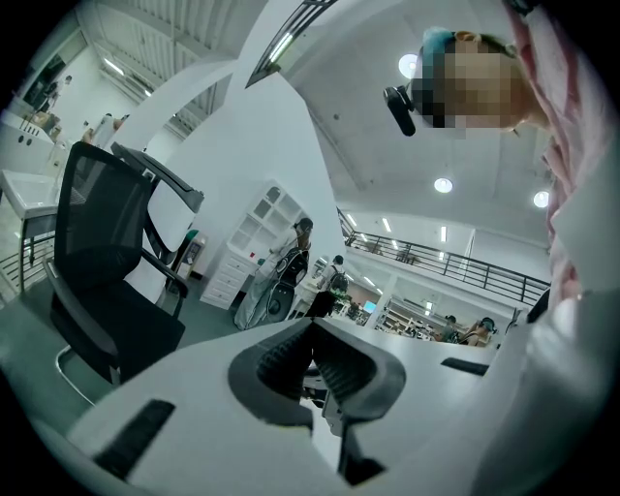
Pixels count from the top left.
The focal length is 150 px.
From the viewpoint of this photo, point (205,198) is 166 cm away.
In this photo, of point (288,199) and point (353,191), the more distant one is point (353,191).
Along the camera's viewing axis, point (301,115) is 211 cm out.
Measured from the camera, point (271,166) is 207 cm away.
